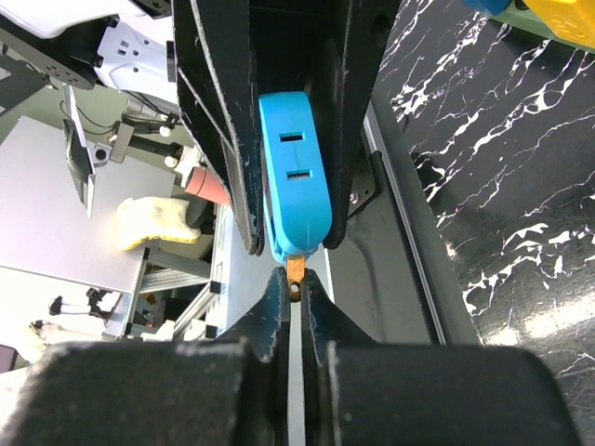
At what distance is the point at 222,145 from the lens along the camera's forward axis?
14.4 cm

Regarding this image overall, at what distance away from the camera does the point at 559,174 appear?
0.276 m

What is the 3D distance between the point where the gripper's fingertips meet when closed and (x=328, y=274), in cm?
34.2

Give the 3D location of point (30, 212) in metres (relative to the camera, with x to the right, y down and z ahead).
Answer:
(-1.516, -0.082, 2.014)

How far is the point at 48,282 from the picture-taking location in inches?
104.54

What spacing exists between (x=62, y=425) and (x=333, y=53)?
13.3 cm

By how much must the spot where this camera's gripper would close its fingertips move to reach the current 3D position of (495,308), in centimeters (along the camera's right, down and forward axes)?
(15.5, 4.6, 13.7)

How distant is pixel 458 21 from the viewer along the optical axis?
42.8 centimetres

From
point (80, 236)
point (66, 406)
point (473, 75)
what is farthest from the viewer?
point (80, 236)

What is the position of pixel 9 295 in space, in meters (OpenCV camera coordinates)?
(-2.021, 0.478, 2.496)

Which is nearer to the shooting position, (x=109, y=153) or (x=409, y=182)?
(x=409, y=182)

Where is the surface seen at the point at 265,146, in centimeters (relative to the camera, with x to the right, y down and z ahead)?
(-1.2, -2.7, 12.1)

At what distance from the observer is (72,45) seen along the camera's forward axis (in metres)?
0.382

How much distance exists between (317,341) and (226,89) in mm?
82

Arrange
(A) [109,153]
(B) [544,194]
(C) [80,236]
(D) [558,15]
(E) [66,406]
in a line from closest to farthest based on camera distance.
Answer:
(E) [66,406] < (D) [558,15] < (B) [544,194] < (A) [109,153] < (C) [80,236]

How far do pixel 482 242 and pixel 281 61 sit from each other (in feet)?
0.801

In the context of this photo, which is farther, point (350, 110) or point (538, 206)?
point (538, 206)

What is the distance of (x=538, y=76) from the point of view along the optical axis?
1.038ft

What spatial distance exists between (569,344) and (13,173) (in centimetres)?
259.9

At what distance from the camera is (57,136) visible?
2289 millimetres

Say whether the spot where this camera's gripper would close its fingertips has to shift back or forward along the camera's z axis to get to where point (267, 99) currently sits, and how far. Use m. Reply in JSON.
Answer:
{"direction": "back", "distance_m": 0.026}

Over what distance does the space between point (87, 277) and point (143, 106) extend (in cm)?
168.1

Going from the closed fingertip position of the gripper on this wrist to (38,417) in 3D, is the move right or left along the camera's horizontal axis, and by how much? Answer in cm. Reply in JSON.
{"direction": "left", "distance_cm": 2.0}

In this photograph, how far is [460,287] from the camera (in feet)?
1.042

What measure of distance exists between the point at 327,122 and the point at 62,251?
233.9 cm

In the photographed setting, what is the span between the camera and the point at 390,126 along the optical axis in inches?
18.91

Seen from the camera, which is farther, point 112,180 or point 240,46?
point 112,180
